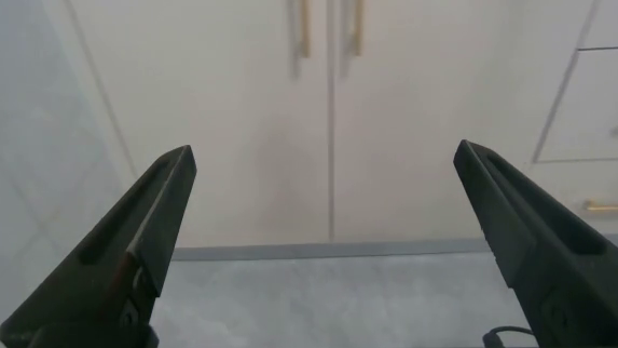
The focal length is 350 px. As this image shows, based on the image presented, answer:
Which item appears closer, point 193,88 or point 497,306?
point 193,88

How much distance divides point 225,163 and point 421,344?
0.535 meters

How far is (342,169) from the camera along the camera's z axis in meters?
0.667

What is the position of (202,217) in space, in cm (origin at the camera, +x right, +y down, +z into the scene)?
(-22.1, 9.1, 72.9)

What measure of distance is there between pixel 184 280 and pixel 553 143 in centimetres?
81.3

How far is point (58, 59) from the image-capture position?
0.518m

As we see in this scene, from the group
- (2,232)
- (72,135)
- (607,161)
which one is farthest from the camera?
(607,161)

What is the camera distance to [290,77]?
1.832ft

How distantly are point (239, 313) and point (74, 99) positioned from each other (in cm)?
51.9

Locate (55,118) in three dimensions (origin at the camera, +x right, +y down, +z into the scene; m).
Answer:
(-0.378, -0.083, 0.515)

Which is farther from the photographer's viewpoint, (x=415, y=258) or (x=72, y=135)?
(x=415, y=258)

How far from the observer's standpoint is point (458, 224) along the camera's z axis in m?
0.762

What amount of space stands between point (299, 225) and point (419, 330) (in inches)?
12.85

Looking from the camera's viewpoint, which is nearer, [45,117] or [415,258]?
[45,117]

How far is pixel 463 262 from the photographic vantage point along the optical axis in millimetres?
847

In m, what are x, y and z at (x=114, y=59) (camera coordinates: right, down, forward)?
(-0.300, -0.176, 0.536)

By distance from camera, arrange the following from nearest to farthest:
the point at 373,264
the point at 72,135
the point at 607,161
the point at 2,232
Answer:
the point at 2,232 → the point at 72,135 → the point at 607,161 → the point at 373,264

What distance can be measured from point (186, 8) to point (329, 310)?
24.94 inches

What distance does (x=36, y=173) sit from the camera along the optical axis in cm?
48.7

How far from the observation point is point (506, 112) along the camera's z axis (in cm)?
60.7

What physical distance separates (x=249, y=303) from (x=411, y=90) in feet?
1.816

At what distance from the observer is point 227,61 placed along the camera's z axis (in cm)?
54.0

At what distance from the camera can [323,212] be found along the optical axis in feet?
2.395
